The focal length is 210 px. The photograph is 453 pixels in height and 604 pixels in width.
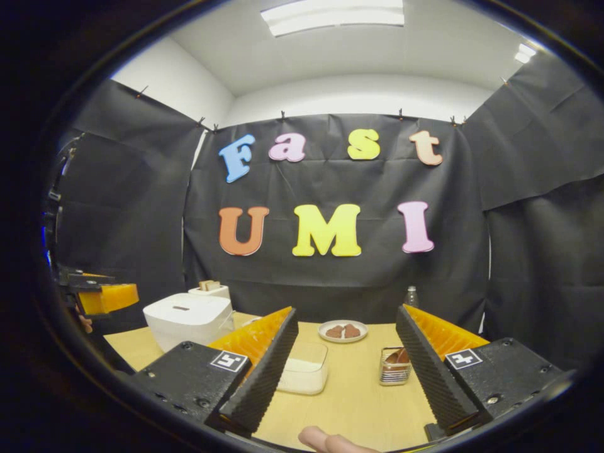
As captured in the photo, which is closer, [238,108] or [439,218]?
[439,218]

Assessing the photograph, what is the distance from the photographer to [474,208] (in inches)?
33.11

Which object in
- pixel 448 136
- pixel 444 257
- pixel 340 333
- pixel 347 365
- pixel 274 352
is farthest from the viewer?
pixel 448 136

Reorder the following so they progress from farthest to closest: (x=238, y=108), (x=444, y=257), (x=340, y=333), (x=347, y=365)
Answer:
(x=238, y=108), (x=444, y=257), (x=340, y=333), (x=347, y=365)

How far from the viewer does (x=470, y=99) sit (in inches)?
43.58

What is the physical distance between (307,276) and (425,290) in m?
0.624

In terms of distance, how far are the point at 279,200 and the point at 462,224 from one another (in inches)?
41.08

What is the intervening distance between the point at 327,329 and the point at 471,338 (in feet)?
2.585

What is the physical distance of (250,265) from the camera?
3.521ft

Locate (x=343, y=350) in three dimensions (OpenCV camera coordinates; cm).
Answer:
(11.5, 47.7, 55.6)

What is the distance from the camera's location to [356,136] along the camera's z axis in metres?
1.107

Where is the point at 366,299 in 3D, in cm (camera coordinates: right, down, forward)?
(31.3, 42.1, 92.7)

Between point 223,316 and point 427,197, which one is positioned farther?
point 427,197

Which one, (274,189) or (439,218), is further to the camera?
(274,189)

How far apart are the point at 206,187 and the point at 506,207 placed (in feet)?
5.820

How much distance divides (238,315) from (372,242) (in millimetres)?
828

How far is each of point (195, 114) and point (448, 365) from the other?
229.9cm

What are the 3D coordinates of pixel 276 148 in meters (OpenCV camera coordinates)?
(-0.179, -0.550, 1.183)

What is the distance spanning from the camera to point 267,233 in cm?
109.9

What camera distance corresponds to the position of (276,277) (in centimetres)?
104.3

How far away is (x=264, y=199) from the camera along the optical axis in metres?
1.144

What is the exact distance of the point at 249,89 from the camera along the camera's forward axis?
1879mm

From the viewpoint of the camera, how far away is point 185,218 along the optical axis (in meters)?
1.165
